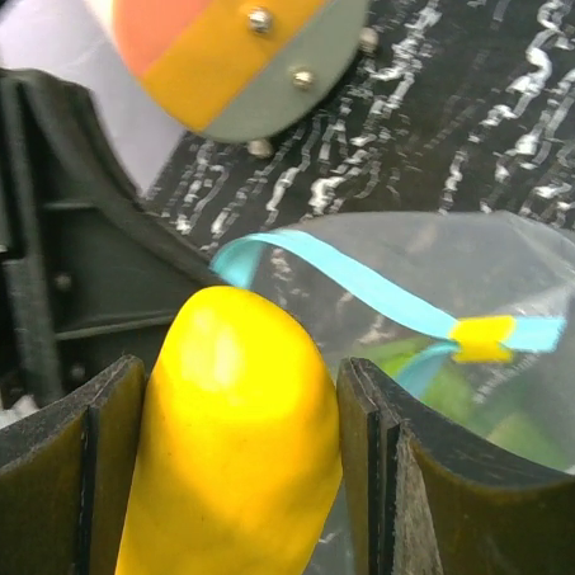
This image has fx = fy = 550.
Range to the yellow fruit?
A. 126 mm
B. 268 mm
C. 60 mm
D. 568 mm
A.

